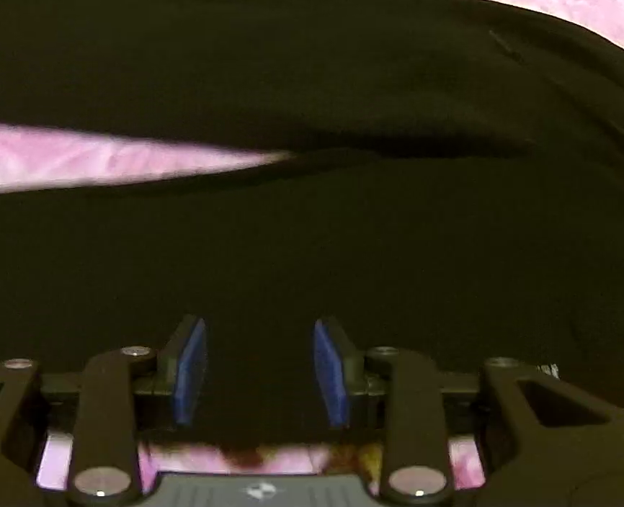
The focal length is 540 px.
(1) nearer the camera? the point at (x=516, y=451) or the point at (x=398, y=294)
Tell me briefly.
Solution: The point at (x=516, y=451), I think.
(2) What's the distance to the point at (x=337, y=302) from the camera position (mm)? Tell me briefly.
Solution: Around 379 mm.
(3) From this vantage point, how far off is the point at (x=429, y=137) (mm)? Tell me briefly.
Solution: It's about 436 mm away.
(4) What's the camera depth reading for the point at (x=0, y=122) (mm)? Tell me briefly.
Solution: Roughly 399 mm.
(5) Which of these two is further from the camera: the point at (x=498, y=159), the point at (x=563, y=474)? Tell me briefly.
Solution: That would be the point at (x=498, y=159).
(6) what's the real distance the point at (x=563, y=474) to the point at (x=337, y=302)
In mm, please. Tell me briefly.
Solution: approx 315 mm
